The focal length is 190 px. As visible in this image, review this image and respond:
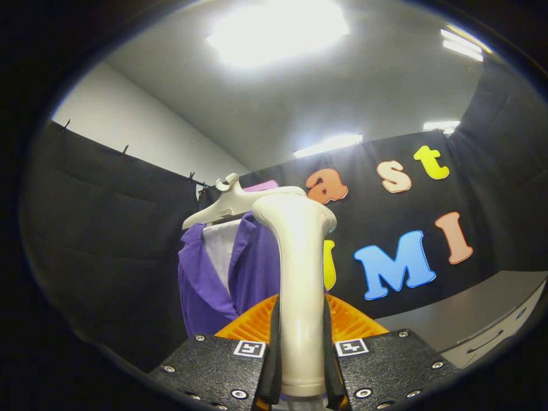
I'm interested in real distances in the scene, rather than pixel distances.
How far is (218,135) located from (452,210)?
2.62m

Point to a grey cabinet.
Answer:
(476, 325)

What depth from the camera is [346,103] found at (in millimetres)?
1829

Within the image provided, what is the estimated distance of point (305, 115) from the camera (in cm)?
206.1

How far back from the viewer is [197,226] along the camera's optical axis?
46.4 centimetres

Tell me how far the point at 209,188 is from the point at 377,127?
7.807 ft

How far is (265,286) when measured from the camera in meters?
0.32

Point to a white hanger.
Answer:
(229,203)

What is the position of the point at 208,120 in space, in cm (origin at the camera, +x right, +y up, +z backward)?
(-86.0, 121.9, -204.6)

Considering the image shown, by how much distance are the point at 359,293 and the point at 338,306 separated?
0.76 metres

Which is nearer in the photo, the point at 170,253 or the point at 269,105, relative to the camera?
the point at 170,253

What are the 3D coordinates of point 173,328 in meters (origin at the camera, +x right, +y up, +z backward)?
(-0.539, -0.682, -0.632)

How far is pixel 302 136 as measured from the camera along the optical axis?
244.8 centimetres

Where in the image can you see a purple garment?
(202, 279)

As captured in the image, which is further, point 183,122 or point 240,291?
point 183,122

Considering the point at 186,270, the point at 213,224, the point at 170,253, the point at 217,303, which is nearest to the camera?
the point at 217,303

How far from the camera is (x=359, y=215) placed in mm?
853

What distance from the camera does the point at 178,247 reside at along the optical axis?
97.6cm

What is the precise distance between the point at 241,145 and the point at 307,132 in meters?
0.97

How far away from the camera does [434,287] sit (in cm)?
51.4

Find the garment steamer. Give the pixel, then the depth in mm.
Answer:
(299,285), 112 mm
